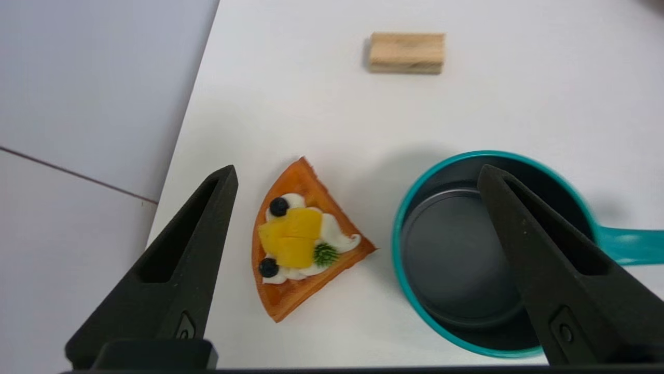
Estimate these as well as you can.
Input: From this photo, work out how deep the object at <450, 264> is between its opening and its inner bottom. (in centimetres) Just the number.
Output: 6.0
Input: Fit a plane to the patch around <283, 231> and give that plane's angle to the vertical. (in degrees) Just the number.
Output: 88
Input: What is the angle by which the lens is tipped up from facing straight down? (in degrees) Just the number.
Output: 17
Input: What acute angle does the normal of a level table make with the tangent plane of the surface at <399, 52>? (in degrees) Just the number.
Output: 86
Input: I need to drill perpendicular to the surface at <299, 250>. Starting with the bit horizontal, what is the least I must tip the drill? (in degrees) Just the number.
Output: 64
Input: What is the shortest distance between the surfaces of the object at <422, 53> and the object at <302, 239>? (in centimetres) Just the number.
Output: 10.3
